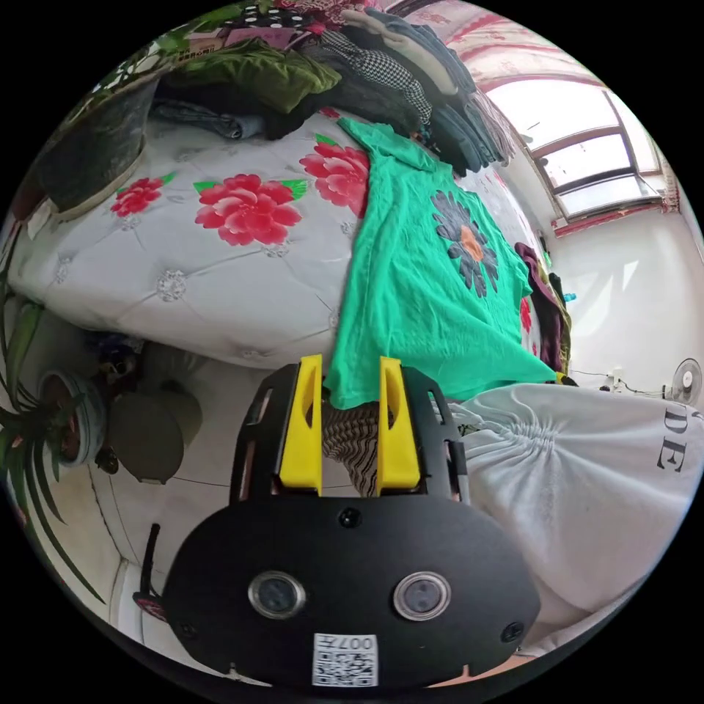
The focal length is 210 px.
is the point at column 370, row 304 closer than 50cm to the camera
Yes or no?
yes

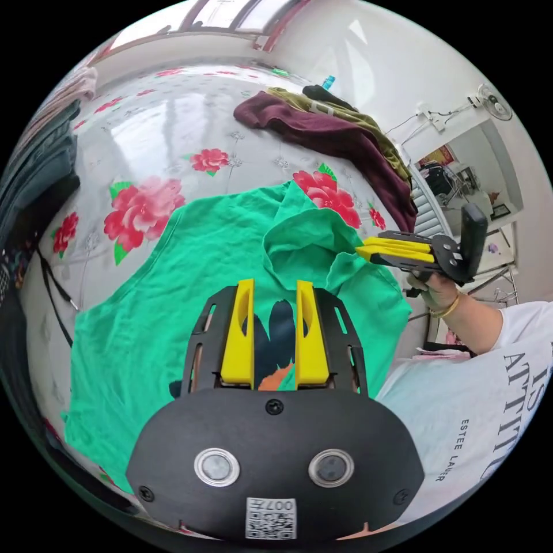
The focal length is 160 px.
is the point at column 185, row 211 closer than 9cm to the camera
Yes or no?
no

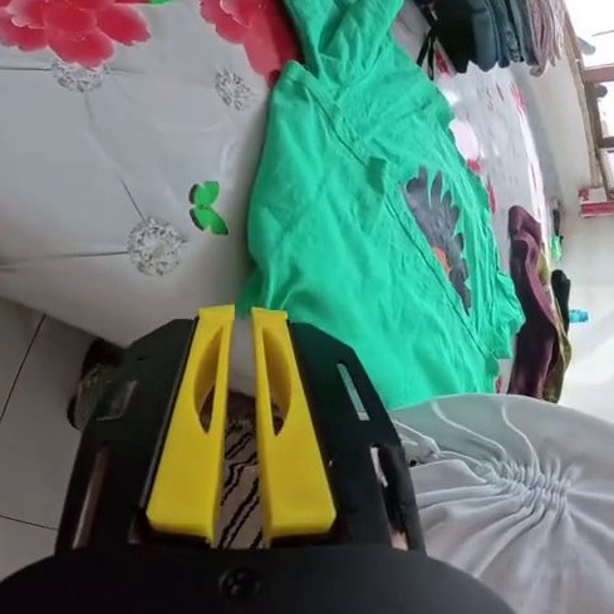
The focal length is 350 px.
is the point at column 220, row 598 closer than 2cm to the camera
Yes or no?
no

